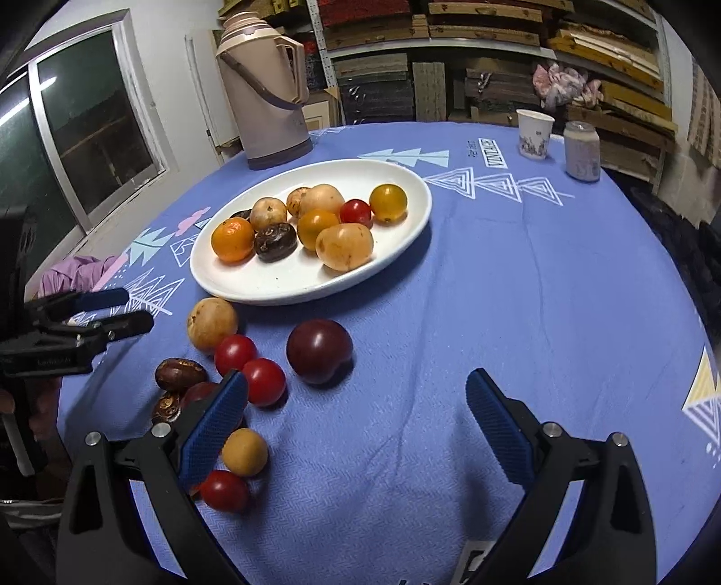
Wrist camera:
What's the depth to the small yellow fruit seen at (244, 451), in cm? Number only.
12.3
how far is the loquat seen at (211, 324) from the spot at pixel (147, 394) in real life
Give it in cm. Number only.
10.2
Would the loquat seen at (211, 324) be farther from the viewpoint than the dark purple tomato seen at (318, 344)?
Yep.
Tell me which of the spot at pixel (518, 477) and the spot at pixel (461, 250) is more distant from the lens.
spot at pixel (461, 250)
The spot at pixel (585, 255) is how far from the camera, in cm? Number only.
19.9
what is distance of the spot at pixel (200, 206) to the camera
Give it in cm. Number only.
45.8
